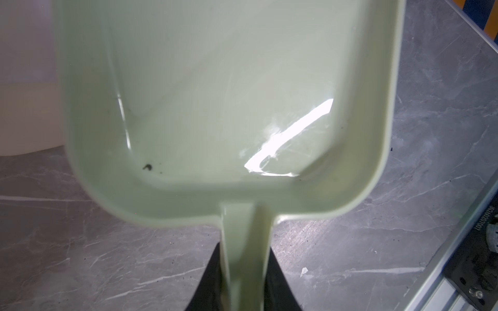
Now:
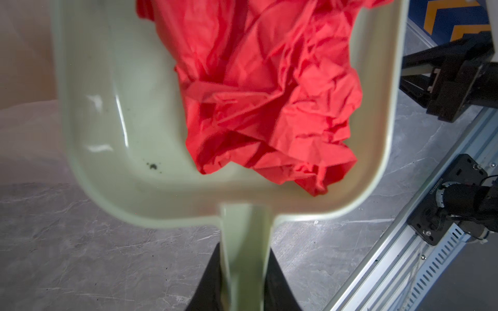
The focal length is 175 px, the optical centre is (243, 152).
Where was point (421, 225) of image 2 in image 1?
[466, 279]
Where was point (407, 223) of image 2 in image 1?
[443, 275]
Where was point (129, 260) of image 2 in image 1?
out of view
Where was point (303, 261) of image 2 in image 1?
out of view
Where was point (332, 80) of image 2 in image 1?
out of view
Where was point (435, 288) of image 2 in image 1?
out of view
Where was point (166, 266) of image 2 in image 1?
out of view
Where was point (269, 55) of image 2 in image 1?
out of view
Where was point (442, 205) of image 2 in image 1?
[497, 250]
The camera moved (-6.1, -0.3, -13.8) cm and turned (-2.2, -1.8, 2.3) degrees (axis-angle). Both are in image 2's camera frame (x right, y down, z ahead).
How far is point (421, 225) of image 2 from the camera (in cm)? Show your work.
Same point in image 1: (466, 279)
Lens distortion: small, but non-square pixels can throw off triangulation
Depth ≈ 37.5 cm
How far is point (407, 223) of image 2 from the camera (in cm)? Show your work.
Same point in image 1: (443, 275)
Lens distortion: small, but non-square pixels can throw off triangulation
Depth ≈ 38.3 cm
